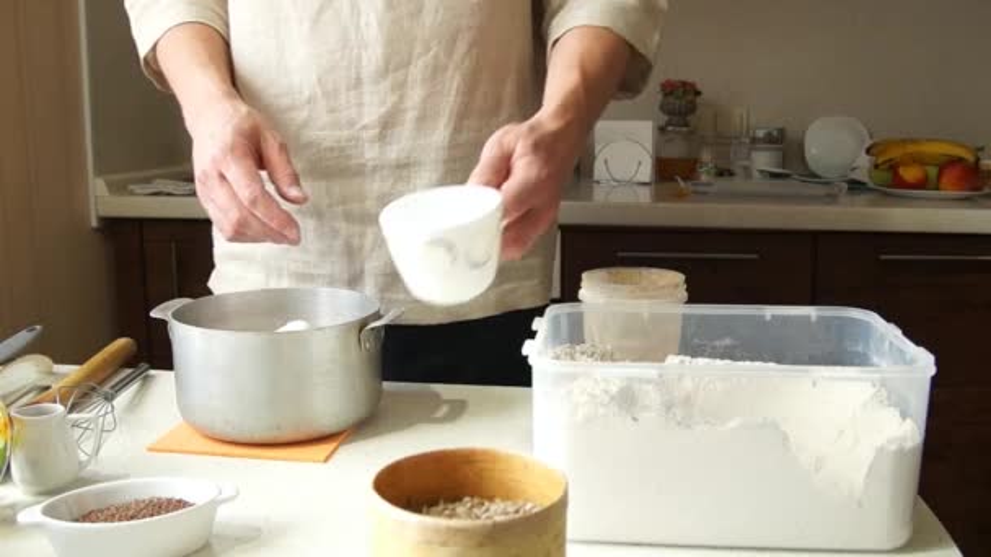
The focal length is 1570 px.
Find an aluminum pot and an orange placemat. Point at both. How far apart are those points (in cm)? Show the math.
Aluminum pot: at (276, 364), depth ~ 145.1 cm
Orange placemat: at (237, 450), depth ~ 149.6 cm
Difference across the image ~ 9.5 cm
Depth difference = 149.6 - 145.1 = 4.5 cm
Straight-line distance = sqrt(difference across the image**2 + depth difference**2) = sqrt(9.5**2 + 4.5**2) = 10.5 cm
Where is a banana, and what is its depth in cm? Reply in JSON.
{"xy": [918, 152], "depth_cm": 292.1}
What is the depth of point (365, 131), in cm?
172.0
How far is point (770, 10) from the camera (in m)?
3.24
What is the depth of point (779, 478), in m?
1.31
